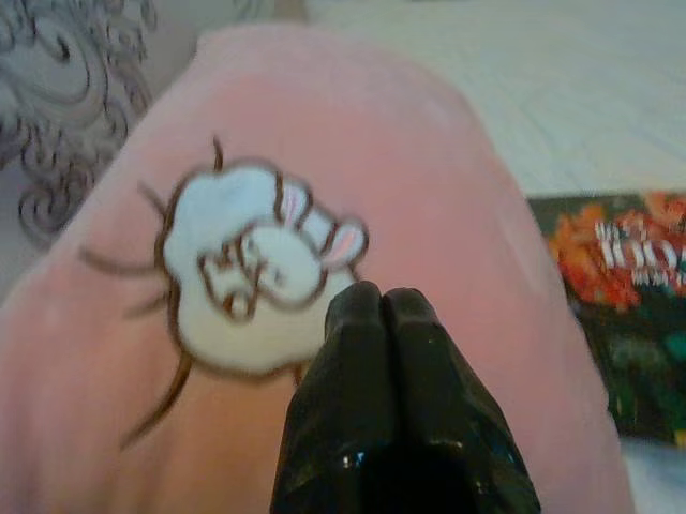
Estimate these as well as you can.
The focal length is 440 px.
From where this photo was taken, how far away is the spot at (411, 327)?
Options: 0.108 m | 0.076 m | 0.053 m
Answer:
0.076 m
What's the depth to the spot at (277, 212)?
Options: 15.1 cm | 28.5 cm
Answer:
15.1 cm
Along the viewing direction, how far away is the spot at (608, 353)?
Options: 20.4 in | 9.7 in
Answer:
9.7 in
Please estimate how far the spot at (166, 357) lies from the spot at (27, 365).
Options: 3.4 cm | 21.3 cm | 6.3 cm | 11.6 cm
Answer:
3.4 cm
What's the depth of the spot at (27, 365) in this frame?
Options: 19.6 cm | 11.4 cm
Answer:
11.4 cm
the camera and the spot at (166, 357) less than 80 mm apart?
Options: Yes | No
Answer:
No
